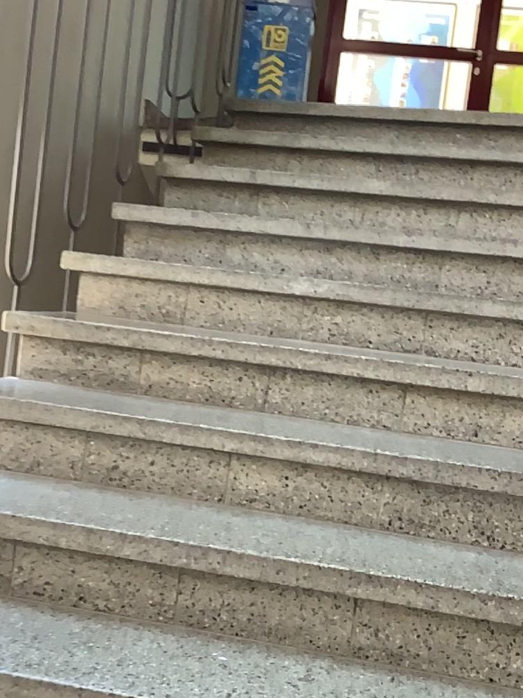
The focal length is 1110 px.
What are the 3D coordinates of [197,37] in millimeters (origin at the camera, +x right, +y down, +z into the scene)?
(-221, -1072, 3807)

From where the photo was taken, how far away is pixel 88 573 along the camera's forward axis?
77.1 inches

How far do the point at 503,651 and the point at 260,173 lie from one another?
207 cm

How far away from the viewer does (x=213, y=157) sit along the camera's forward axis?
3.71m

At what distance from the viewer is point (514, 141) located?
3.55 meters

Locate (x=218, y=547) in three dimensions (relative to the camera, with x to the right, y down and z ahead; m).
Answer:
(-0.08, 0.35, 1.94)

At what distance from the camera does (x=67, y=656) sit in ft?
5.70

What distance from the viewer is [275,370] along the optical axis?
258 cm

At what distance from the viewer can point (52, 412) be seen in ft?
7.47

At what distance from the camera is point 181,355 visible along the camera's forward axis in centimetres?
258

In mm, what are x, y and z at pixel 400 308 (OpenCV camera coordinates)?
(343, -100, 2752)

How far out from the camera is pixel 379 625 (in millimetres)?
1858

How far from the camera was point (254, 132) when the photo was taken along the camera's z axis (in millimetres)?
3800
